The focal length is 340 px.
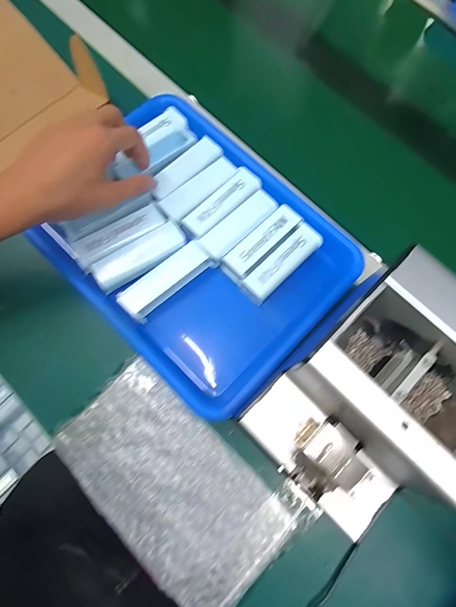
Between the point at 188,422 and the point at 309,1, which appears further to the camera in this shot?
the point at 309,1

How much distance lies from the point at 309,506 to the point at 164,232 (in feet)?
1.025

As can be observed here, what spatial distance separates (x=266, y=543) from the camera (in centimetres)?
31.2

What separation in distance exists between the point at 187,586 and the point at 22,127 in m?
0.536

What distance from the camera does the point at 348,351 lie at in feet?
1.007

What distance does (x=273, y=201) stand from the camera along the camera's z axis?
38.8cm

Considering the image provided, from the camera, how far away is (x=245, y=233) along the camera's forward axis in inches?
14.71

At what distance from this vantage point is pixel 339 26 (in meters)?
0.915

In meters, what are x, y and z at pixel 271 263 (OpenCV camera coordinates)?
(0.047, -0.044, 0.363)

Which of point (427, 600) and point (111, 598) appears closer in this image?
point (427, 600)

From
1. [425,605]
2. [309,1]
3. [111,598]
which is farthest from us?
[309,1]

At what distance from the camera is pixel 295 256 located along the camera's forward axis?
368 millimetres

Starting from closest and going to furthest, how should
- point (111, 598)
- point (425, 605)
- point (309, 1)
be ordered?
point (425, 605) → point (111, 598) → point (309, 1)

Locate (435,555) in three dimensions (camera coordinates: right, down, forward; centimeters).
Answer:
(19.1, 23.2, 30.9)

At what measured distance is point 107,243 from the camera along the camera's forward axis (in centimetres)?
36.2

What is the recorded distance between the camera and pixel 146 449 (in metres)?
0.329

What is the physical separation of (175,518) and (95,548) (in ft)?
0.835

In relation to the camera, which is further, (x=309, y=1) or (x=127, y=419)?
(x=309, y=1)

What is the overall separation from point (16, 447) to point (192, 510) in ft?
1.948

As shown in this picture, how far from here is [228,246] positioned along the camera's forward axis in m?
0.368

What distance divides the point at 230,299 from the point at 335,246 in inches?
5.17

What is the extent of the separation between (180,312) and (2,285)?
0.628ft

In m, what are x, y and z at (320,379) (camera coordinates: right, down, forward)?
(0.074, 0.061, 0.269)
